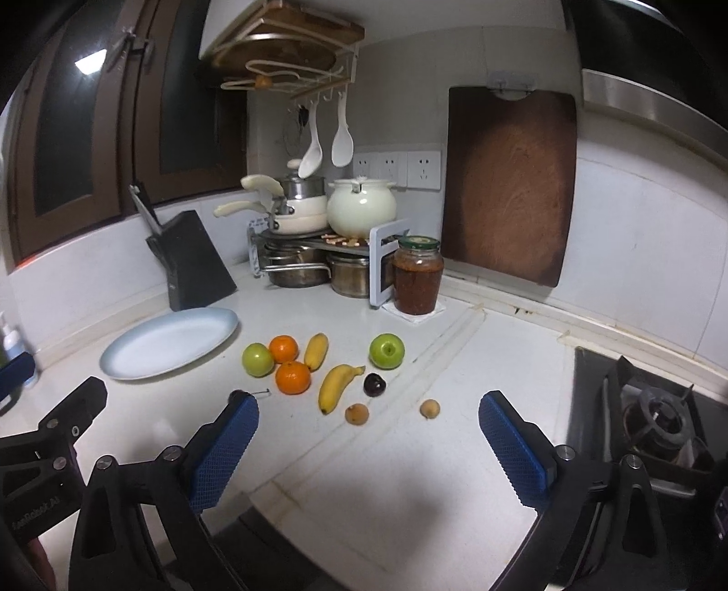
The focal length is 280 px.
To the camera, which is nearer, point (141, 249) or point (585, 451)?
point (585, 451)

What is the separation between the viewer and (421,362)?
0.423 metres

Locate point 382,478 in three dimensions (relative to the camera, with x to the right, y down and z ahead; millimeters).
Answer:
(14, 167, 247)

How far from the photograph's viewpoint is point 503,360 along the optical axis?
0.421 metres

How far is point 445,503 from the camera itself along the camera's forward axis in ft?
0.710

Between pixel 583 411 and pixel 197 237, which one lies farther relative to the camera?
pixel 197 237

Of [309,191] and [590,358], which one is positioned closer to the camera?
[590,358]

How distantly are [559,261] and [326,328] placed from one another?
1.515 feet

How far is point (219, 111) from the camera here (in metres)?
0.569

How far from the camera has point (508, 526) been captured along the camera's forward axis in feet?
0.593

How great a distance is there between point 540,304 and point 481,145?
0.345 meters

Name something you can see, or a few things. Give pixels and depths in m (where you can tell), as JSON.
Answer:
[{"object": "bananas", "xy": [337, 386], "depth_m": 0.347}, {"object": "gas stove", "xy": [650, 413]}]

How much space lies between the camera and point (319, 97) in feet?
1.764

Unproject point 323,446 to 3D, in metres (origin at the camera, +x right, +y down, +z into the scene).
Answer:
(-0.050, 0.148, 0.282)

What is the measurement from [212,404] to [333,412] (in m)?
0.169

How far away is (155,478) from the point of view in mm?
52

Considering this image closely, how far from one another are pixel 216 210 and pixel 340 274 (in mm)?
313

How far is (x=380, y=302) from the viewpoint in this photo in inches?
22.49
